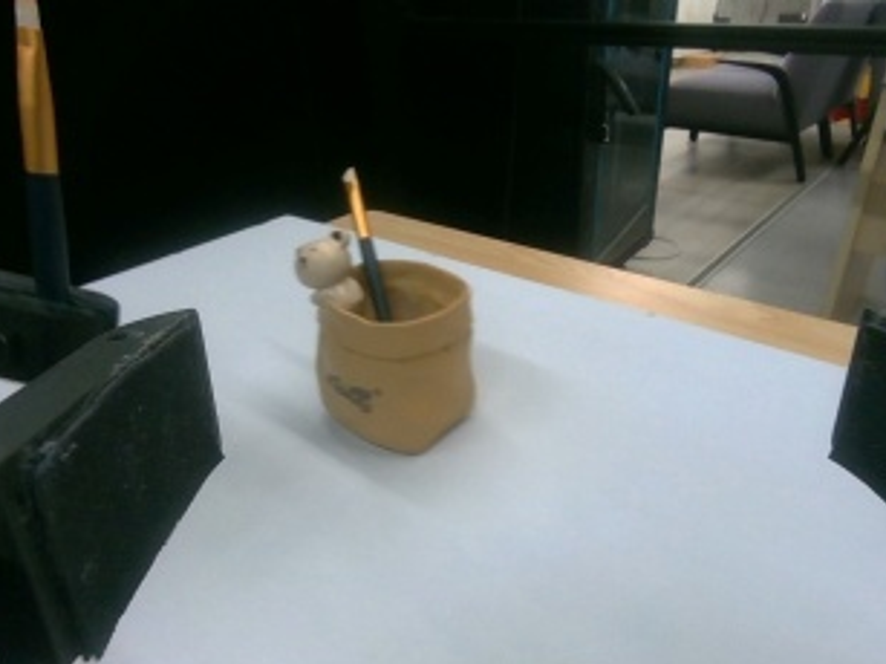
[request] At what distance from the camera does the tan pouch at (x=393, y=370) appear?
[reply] The depth is 29.1 centimetres.
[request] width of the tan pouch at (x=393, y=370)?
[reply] Just about 7.5 centimetres.
